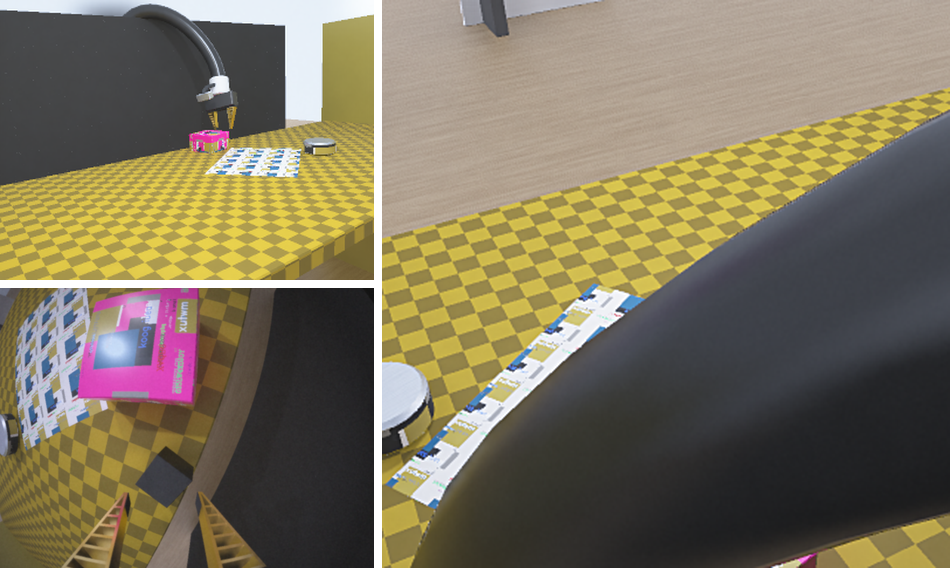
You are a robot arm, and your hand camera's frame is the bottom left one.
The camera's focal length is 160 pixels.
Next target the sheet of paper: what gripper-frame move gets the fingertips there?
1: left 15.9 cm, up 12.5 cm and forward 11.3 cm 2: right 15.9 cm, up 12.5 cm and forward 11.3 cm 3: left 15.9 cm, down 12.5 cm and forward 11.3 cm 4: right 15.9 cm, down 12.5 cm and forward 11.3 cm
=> 1: left 15.9 cm, up 12.5 cm and forward 11.3 cm
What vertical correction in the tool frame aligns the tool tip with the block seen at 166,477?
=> up 1.4 cm
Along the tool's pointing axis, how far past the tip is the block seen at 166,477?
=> 1.0 cm
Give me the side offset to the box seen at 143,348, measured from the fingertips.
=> left 1.3 cm
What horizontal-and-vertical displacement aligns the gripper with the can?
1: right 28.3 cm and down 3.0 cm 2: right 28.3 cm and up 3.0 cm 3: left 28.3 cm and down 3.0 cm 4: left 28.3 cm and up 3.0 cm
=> 4: left 28.3 cm and up 3.0 cm
